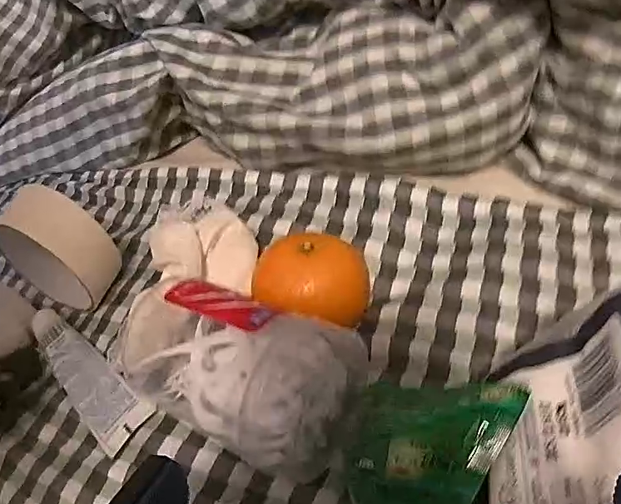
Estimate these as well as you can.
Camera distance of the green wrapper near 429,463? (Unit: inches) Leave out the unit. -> 6.1
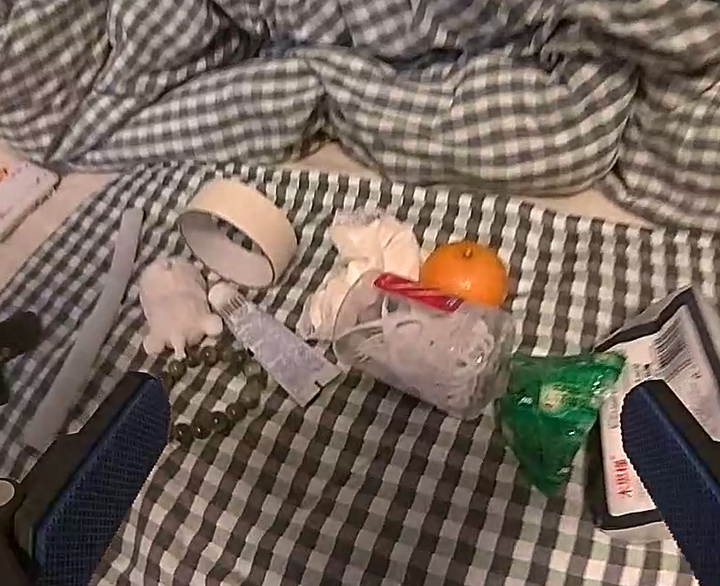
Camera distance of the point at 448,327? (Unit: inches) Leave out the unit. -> 11.3
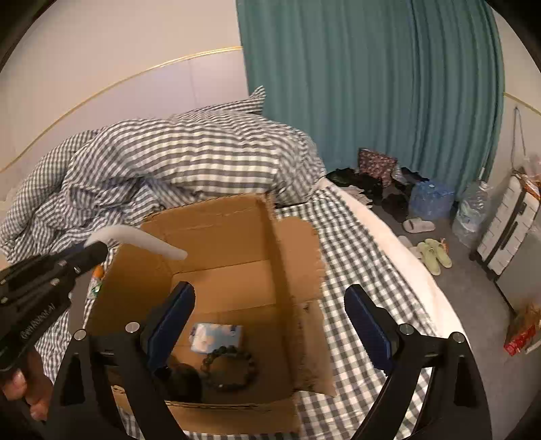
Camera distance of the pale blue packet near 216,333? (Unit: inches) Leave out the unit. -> 10.9
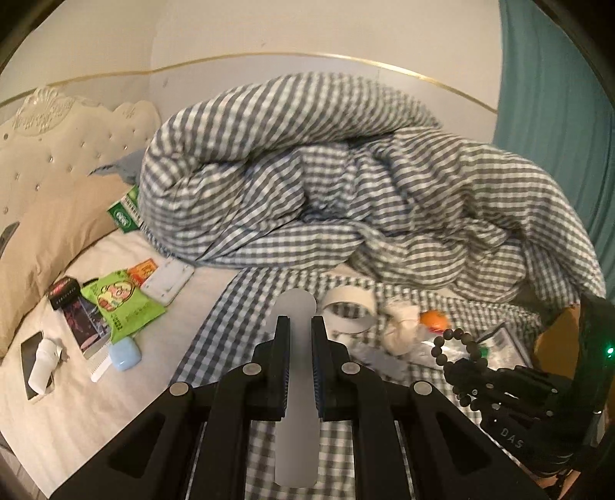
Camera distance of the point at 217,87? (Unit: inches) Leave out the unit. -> 39.1
